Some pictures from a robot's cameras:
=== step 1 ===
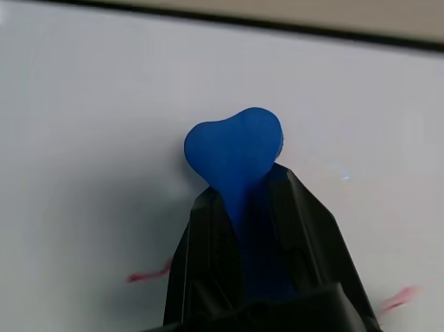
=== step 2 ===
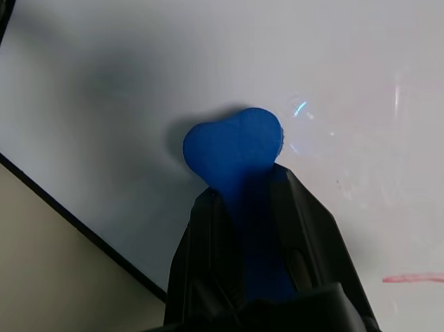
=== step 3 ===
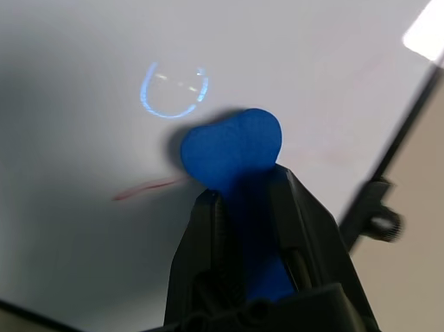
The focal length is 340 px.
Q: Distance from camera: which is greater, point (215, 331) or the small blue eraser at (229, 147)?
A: The small blue eraser at (229, 147) lies farther out.
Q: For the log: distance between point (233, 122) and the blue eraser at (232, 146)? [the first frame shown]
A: roughly 0.9 centimetres
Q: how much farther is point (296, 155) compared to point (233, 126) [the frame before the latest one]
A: 2.4 centimetres more distance.
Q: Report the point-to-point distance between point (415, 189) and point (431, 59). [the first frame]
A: About 5.7 centimetres apart.
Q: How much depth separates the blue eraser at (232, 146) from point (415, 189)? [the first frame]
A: By about 2.1 centimetres.
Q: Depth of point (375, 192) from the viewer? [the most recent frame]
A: Estimated at 17.4 centimetres.
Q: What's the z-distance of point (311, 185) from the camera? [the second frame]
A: 15.1 centimetres from the camera.
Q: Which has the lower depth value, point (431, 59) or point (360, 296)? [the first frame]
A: Should be point (360, 296).
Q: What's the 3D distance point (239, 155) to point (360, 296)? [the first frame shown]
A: The distance is about 6.3 centimetres.
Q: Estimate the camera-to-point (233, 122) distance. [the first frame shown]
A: That's 12.4 centimetres.
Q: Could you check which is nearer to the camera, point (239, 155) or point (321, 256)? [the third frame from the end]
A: Should be point (321, 256).
